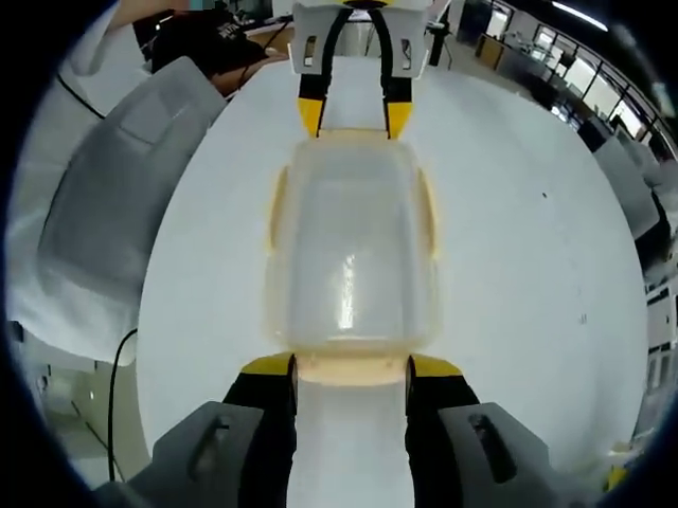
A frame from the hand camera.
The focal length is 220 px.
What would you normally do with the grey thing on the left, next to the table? It looks like a chair, which is normally used for sitting on.
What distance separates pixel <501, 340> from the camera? 0.179 m.
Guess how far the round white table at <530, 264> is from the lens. 0.210 m.
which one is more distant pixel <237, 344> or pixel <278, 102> Pixel <278, 102>.
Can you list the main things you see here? Gripper fingers, a translucent plastic container, a white table, chairs, a cable, part of a person, windows
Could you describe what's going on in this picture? A wide, fisheye view looks down at a white table where a translucent plastic container sits between two sets of gripper fingers with yellow parts. Grey chairs stand around the table, and part of a person in dark clothing shows at the top left. Behind it all is a bright indoor room with windows along one side.
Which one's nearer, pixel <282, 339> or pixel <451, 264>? Pixel <282, 339>.
